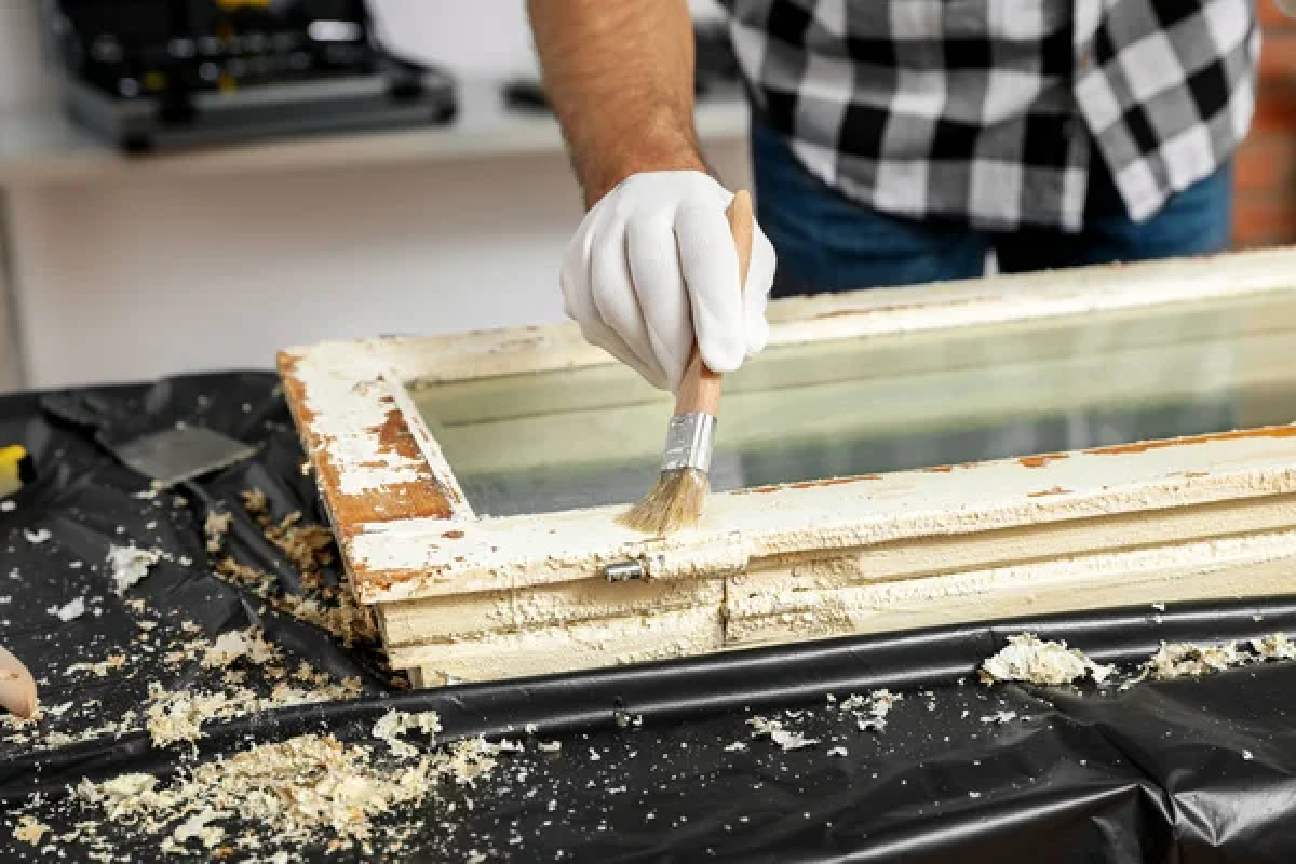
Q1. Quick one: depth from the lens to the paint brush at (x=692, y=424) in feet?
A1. 4.0 ft.

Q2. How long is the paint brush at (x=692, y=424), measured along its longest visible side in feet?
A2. 0.6 ft.

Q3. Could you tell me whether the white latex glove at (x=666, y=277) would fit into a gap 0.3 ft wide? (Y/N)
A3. N.

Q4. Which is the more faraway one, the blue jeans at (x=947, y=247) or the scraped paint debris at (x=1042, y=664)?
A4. The blue jeans.

